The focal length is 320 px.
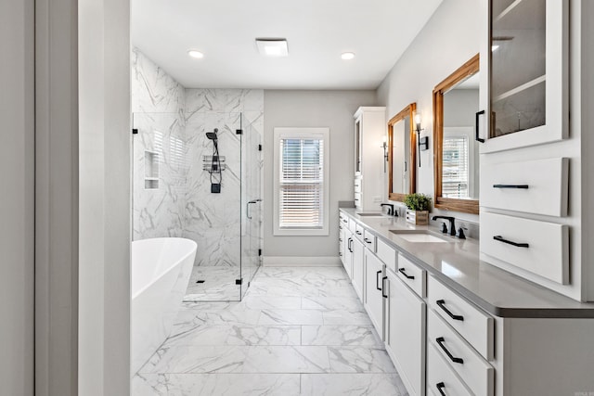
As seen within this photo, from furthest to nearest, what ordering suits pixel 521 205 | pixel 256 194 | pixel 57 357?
pixel 256 194, pixel 521 205, pixel 57 357

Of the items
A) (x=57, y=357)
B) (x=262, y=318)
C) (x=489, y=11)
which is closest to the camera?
(x=57, y=357)

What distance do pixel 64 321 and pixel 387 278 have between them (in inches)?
73.9

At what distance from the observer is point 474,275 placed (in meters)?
1.25

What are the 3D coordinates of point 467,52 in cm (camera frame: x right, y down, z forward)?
(119, -102, 224)

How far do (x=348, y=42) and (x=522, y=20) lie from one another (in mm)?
2345

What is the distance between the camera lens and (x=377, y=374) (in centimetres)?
216

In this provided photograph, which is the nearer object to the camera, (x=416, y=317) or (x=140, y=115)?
(x=416, y=317)

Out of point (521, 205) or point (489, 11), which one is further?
point (489, 11)

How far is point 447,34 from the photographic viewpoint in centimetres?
254

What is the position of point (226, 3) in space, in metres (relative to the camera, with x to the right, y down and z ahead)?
(-0.58, -1.62, 2.67)

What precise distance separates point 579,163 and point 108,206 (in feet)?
4.45

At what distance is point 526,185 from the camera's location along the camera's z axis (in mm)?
1183

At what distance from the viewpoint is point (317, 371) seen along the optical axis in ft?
7.22

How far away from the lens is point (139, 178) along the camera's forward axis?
3.60 meters

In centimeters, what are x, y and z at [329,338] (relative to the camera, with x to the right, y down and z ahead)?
(28, 117, 268)

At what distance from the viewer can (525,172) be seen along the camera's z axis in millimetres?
1195

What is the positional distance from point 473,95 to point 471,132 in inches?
9.6

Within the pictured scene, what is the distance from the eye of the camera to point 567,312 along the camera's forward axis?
3.07 feet

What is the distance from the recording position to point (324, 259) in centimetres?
508

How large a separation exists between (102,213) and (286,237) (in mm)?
4342

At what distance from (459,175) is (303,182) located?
294 centimetres

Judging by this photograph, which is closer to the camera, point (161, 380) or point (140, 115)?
point (161, 380)
